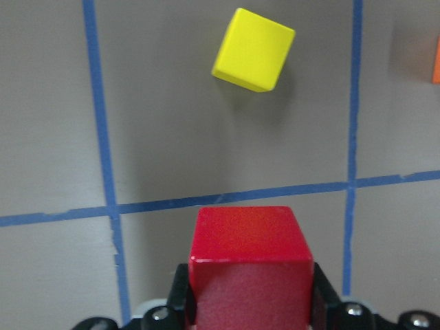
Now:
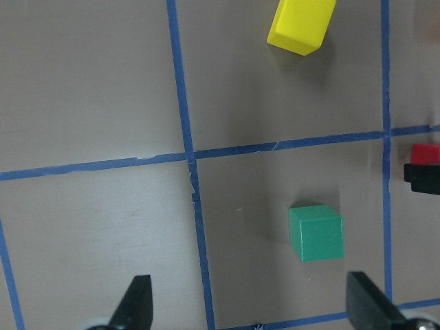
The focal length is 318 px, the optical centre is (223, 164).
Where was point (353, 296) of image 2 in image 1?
on the gripper
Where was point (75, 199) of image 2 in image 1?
out of view
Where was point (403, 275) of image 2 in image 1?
out of view
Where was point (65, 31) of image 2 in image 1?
out of view
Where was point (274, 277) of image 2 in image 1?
out of view
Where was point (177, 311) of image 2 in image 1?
out of view
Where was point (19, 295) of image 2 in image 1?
out of view
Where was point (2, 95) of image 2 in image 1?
out of view
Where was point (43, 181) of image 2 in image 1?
out of view
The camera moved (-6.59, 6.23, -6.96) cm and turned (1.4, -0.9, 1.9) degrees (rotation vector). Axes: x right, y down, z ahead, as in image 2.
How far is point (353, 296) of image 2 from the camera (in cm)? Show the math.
In image 1: it moves with the camera, so can't triangulate
Estimated depth ≈ 13.7 cm
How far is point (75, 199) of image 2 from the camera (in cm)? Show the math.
In image 1: out of view, so can't triangulate
Estimated depth ≈ 38.6 cm
